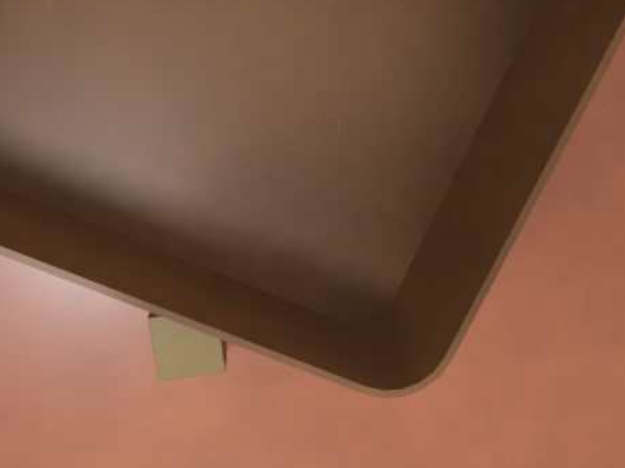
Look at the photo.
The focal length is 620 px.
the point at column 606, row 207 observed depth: 265 millimetres
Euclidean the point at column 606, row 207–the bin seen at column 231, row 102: 156 millimetres
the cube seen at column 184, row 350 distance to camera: 230 millimetres
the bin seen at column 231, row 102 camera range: 237 millimetres
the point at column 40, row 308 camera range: 246 millimetres
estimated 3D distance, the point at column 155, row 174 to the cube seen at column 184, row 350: 69 millimetres
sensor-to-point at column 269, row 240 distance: 249 millimetres
